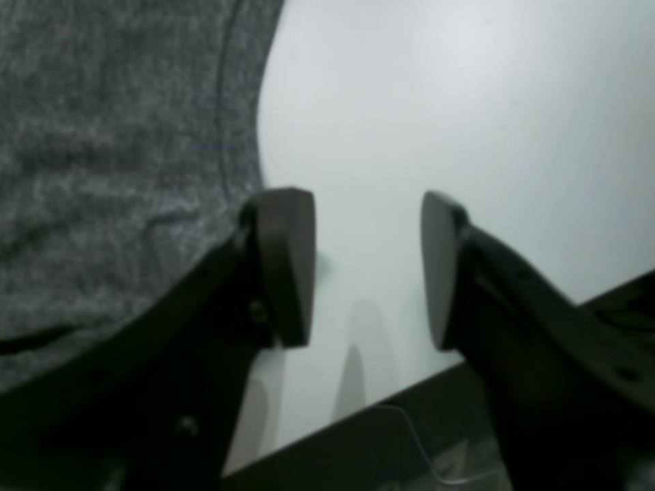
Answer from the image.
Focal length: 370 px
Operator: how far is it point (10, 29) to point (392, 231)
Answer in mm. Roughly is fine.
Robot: 193 millimetres
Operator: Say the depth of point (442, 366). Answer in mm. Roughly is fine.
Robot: 188 millimetres
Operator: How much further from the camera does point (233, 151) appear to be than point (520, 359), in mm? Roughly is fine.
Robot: 120 millimetres
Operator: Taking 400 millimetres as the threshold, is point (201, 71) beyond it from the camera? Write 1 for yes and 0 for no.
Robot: 0
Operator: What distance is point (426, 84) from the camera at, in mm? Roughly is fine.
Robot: 202 millimetres
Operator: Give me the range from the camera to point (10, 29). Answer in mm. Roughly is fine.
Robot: 175 millimetres
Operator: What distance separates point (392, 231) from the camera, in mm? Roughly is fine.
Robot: 192 millimetres
